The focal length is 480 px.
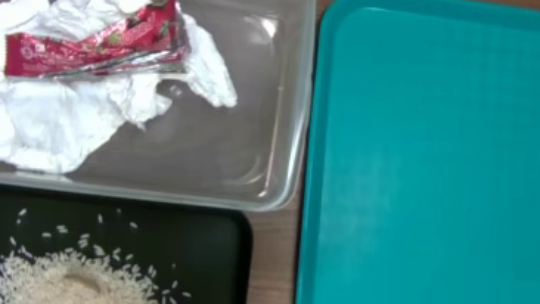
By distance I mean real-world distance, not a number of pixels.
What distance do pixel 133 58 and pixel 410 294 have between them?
0.998 feet

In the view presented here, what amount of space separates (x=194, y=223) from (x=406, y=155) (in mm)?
198

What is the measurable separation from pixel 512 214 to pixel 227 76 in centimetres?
29.0

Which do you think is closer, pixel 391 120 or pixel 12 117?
pixel 12 117

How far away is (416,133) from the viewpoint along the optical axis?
433 mm

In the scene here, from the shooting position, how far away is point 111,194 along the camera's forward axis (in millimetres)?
356

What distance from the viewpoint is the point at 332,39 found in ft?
1.443

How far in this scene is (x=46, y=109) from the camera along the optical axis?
0.402 m

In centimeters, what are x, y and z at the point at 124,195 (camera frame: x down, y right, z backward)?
(3.2, -10.2, -35.3)

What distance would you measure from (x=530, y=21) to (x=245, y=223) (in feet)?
1.081

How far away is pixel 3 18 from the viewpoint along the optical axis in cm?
40.1

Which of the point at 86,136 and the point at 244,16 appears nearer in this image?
the point at 86,136

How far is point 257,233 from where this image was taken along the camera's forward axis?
0.417m

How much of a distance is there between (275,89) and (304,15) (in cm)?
10.5

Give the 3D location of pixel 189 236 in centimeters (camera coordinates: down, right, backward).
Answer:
(7.3, -6.7, -41.3)

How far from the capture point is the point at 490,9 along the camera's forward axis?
0.440 m

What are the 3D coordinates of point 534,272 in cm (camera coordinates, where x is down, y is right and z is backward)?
(11.3, 25.1, -42.1)

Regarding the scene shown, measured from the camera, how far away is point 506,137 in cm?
43.5

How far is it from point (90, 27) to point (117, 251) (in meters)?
0.179

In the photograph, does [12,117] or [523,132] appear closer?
[12,117]

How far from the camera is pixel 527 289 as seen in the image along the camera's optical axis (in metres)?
0.418
